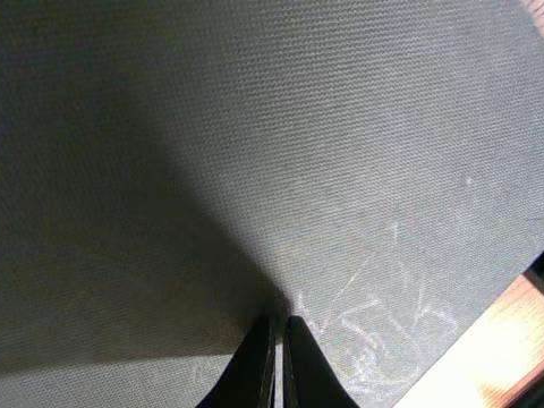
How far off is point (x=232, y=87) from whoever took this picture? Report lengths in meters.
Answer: 0.068m
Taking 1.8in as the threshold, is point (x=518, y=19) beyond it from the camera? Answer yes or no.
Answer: yes
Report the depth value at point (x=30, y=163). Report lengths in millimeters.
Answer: 66mm
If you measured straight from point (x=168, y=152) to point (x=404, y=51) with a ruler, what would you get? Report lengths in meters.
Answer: 0.050m
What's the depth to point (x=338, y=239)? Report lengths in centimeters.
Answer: 8.7cm
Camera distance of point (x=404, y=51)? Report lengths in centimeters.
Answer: 7.3cm
